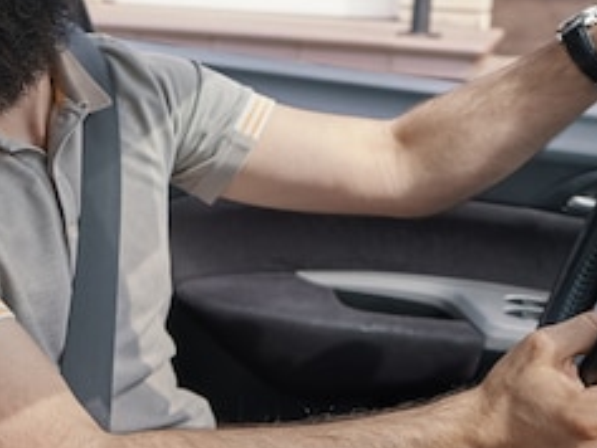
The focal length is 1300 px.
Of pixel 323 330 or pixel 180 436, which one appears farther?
pixel 323 330

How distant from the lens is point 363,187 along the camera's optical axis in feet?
5.57

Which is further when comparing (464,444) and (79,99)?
(79,99)

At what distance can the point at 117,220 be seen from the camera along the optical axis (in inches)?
55.6

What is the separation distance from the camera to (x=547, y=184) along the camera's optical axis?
7.41 feet

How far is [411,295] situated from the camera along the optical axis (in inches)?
88.2

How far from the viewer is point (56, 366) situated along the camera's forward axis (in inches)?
49.7

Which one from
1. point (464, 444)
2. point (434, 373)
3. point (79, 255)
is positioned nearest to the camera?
point (464, 444)

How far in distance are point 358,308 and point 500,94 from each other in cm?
70

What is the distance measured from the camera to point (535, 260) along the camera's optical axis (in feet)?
7.39

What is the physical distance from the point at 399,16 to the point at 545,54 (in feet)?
20.6

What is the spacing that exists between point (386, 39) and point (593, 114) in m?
4.91

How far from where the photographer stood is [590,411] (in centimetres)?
103

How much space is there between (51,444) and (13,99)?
0.44m

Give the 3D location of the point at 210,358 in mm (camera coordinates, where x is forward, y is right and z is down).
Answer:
(2212, -151, 228)

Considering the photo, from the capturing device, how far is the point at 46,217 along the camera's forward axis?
134cm

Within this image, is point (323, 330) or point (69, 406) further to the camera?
point (323, 330)

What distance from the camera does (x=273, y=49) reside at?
734 cm

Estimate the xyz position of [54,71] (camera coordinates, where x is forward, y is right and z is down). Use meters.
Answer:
(1.47, -0.28, -0.18)

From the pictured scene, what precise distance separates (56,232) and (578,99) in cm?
65

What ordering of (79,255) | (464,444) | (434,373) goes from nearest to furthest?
(464,444)
(79,255)
(434,373)

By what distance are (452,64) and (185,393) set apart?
5.71 meters

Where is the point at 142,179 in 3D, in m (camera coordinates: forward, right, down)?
(1.50, -0.18, -0.05)
